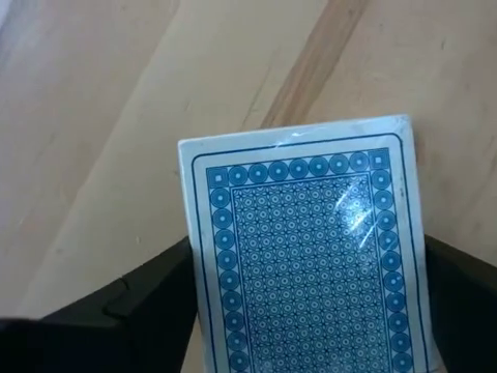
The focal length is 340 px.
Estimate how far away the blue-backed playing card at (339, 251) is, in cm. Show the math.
Real size ~ 6.2 cm
Edges: (196, 267), (422, 242)
Apparent size = sqrt((422 - 196)**2 + (267 - 242)**2) = 227 px
Depth = focal length * real size / apparent size = 340 * 6.2 / 227 = 9.3 cm
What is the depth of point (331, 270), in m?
0.090
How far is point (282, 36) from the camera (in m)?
0.108
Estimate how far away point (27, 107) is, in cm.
11.0
